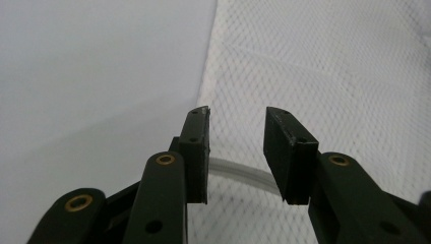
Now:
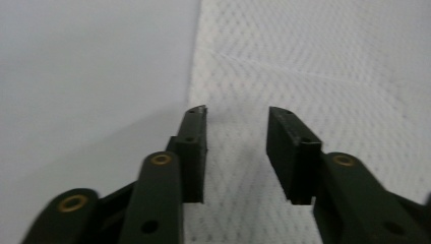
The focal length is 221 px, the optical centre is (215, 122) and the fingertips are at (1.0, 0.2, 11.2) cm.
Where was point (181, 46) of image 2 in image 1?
[198, 35]
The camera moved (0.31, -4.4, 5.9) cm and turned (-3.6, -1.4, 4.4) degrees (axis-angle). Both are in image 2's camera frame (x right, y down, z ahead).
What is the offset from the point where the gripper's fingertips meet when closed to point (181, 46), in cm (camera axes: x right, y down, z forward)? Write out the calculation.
Same point in image 1: (198, 35)
Lens distortion: small
Without the rotation = (198, 35) rotated by (3.6, 1.4, -4.4) degrees = (196, 20)
Shift in y = 20 - 46 = -26 px
Pixels from centre = 20 - 122 = -102 px
Depth = (focal length * move down - pixels from centre * move ahead) / shift = (221 * (-4.4) - (-102) * 5.9) / (-26) = (-972.4 - (-601.8)) / (-26) = -370.6 / (-26) = 14.3 cm
Right of the camera = (x - centre x) * depth / focal length = (181 - 215) * 14.3 / 221 = -2.2 cm
Down from the camera = (y - centre y) * depth / focal length = (46 - 122) * 14.3 / 221 = -4.9 cm
From the fingertips = (right, down, depth) - fingertips = (-2.2, -4.9, 14.3) - (1.0, 0.2, 11.2) = (-3.2, -5.1, 3.1) cm
Would closing now pinch that exact spot? no
